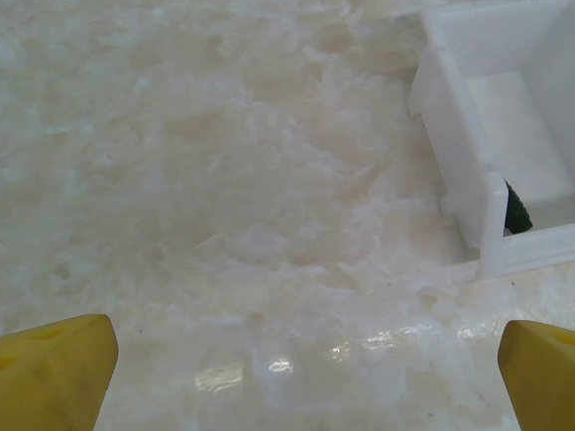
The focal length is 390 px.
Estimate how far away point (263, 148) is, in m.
0.318
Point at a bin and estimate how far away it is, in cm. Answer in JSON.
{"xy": [549, 105], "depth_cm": 31.5}
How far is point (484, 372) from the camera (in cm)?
25.6
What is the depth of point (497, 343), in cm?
26.2
